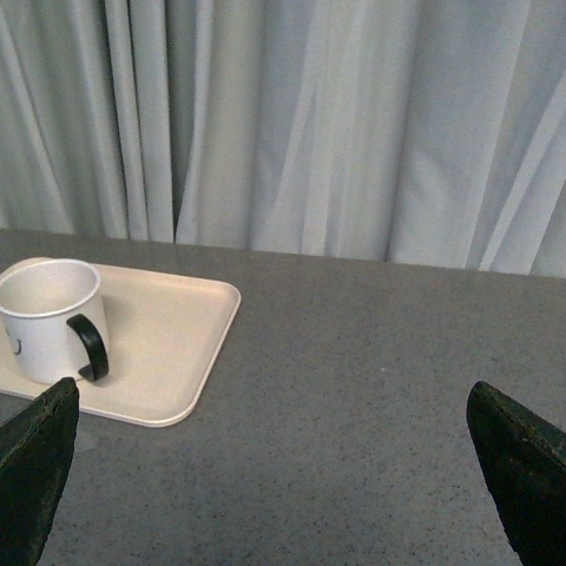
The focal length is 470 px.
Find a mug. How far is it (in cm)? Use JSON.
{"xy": [47, 301], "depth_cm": 46.8}
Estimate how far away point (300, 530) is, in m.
0.322
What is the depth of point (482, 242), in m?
0.586
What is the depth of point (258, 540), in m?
0.316
